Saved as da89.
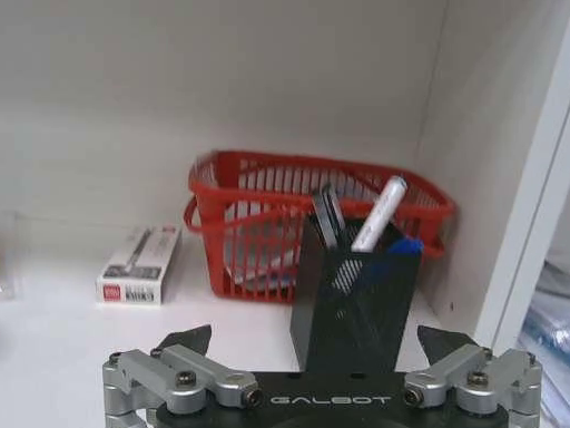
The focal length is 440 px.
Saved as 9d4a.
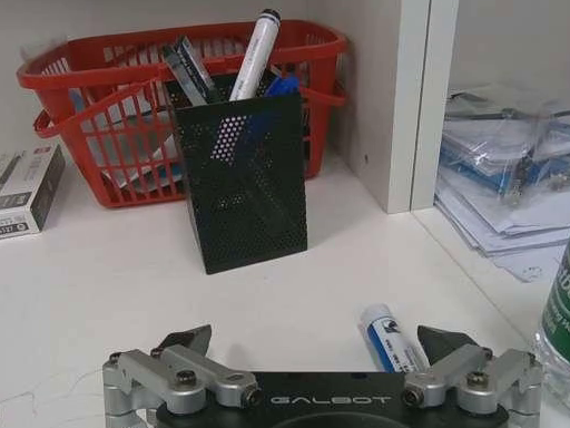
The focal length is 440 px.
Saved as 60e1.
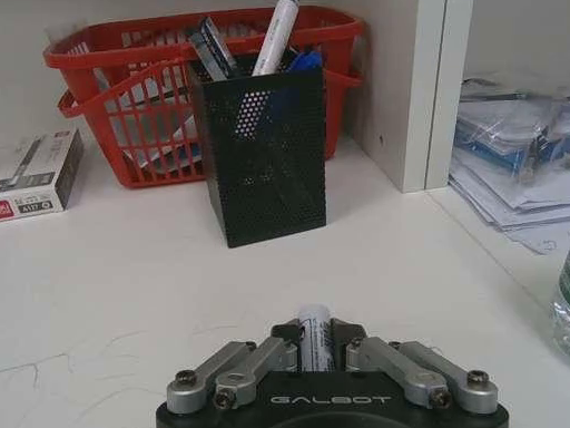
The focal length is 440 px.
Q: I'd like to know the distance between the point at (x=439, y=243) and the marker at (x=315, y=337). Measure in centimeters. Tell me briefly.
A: Straight line: 13.3 cm.
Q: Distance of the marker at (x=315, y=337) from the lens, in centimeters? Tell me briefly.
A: Close to 19.0 cm.
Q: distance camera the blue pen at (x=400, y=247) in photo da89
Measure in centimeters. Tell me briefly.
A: Estimated at 30.3 cm.
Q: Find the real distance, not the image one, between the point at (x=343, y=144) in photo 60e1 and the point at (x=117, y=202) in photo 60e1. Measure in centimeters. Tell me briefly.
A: ~21.8 cm
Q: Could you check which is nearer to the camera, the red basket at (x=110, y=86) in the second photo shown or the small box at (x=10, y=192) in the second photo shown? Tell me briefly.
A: Going with the red basket.
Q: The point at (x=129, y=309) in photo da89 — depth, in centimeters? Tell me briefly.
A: 39.0 cm from the camera.
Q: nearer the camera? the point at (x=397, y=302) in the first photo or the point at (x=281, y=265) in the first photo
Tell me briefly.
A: Looks like the point at (x=397, y=302) in the first photo.
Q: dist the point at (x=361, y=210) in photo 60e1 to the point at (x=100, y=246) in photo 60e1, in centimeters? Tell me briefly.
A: Estimated: 19.0 cm.
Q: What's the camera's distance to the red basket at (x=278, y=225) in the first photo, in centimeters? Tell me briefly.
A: Looks like 37.7 cm.
